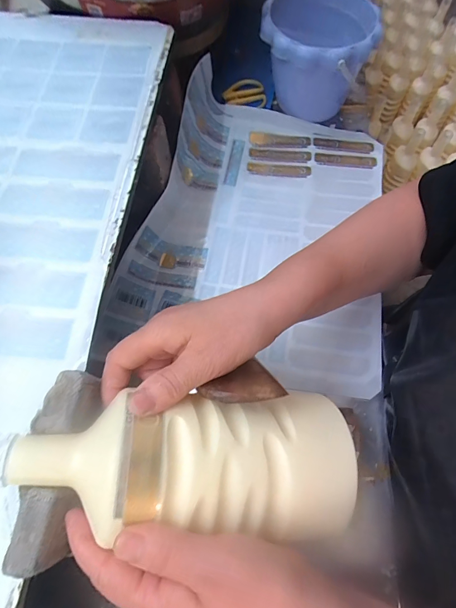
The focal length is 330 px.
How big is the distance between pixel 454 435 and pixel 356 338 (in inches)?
7.07

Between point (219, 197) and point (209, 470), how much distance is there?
1.246ft

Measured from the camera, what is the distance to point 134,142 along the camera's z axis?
344 millimetres

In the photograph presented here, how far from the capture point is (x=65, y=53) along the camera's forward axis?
0.401 m

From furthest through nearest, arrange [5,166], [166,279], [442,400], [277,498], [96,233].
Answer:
1. [166,279]
2. [5,166]
3. [96,233]
4. [442,400]
5. [277,498]

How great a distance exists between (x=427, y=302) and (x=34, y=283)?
0.329m

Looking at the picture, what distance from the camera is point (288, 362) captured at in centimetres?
36.9

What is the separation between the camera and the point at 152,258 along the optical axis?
43.1cm

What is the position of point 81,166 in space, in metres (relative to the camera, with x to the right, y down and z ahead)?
(-0.133, -0.124, 0.338)

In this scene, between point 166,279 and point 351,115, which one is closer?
point 166,279

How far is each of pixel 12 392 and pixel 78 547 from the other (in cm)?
12.4

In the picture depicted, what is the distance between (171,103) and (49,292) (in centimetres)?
27.2

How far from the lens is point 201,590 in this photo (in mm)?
157

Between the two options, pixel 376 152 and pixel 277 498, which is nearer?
pixel 277 498

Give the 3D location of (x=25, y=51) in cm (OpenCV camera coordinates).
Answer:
(-21.2, -26.7, 41.1)

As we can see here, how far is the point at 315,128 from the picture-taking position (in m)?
0.528

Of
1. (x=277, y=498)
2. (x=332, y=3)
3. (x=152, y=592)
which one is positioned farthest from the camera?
(x=332, y=3)

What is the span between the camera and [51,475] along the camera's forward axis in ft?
0.656

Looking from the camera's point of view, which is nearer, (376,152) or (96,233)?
(96,233)

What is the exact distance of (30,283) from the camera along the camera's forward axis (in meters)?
0.293

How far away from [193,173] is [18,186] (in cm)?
22.0

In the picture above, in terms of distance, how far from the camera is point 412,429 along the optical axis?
0.779ft

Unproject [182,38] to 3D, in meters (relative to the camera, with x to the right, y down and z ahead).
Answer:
(-0.052, -0.327, 0.454)
